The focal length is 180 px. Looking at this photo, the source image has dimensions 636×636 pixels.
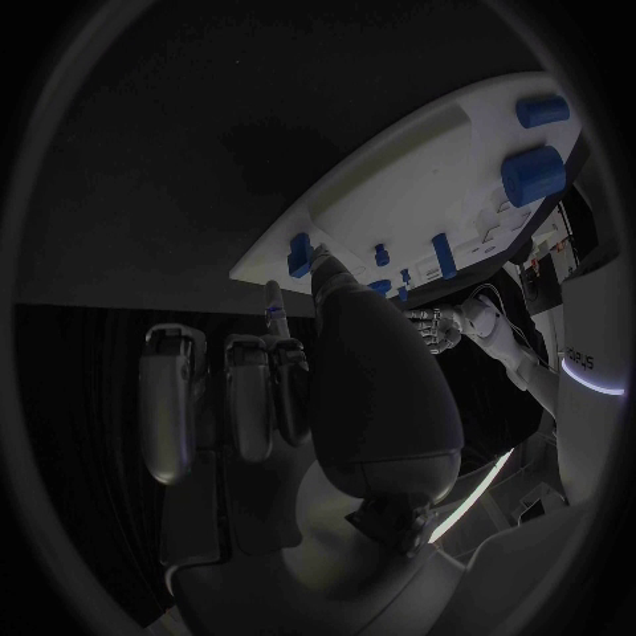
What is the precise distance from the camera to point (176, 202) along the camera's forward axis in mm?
89

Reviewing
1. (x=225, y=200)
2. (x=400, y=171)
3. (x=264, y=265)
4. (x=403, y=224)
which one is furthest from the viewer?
(x=264, y=265)

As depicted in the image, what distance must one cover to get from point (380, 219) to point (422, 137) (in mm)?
58

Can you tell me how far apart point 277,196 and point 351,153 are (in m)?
0.06

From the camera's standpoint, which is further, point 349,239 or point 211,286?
point 211,286

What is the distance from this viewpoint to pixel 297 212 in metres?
0.12

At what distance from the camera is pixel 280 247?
157 millimetres

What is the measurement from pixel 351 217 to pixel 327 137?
1.87 inches

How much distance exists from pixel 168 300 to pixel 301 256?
20.0 cm

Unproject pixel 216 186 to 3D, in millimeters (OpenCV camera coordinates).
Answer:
(-62, -68, 92)

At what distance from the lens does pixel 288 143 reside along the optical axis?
81 mm

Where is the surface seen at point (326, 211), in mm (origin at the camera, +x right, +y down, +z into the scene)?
(9, -55, 107)

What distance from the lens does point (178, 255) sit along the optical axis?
13.3cm

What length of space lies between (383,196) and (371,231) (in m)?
0.03

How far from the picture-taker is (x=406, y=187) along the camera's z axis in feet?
0.31

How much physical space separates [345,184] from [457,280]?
550 mm

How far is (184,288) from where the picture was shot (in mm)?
187

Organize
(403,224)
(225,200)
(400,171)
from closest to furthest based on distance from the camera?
1. (400,171)
2. (225,200)
3. (403,224)

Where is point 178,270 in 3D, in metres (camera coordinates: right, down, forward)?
(-0.143, -0.040, 0.154)

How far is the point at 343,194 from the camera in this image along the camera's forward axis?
0.10m

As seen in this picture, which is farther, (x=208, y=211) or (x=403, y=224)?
(x=403, y=224)

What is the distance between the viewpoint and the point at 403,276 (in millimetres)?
277

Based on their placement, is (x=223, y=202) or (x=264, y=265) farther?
(x=264, y=265)
